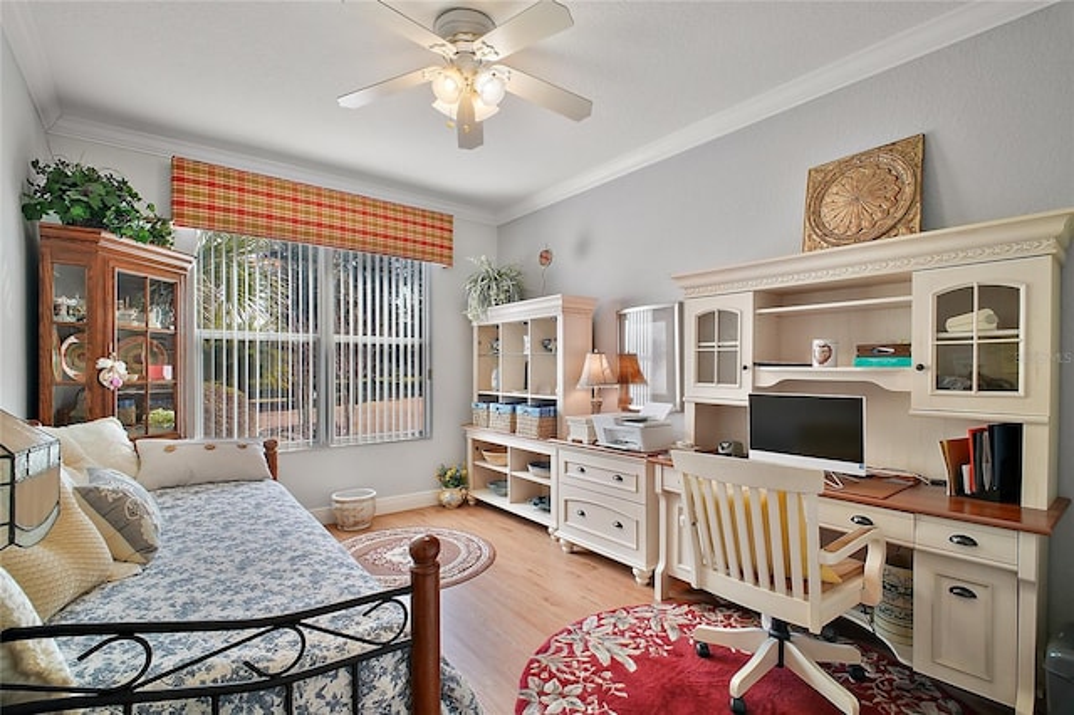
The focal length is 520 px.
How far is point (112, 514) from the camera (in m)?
1.704
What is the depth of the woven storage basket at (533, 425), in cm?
393.4
